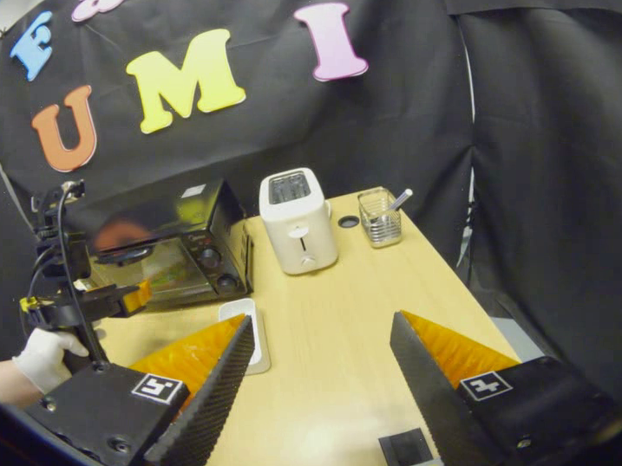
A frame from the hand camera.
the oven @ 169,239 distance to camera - 452 mm.
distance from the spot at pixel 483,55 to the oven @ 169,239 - 1031 mm.
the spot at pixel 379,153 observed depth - 869 mm.
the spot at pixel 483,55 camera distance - 566 mm.
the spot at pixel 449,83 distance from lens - 734 mm.
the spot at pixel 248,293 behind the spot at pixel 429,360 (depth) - 485 mm.
